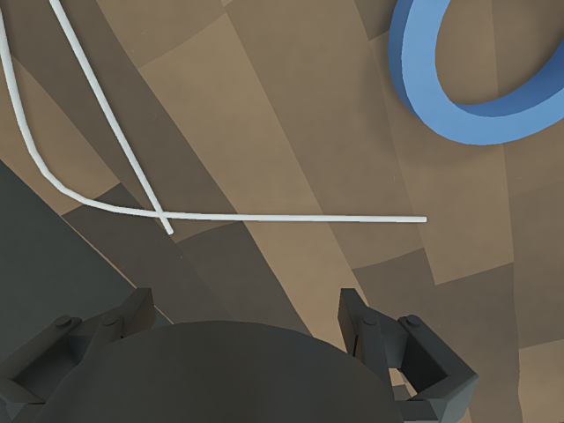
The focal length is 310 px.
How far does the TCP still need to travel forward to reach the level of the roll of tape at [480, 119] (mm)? 62
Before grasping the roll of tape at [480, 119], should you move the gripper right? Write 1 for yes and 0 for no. 1
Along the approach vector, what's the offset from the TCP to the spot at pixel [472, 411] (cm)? 14.9
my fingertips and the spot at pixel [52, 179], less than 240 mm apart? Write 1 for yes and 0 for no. 1
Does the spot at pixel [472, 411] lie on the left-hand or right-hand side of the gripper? right
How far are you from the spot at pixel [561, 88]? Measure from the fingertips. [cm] 18.3
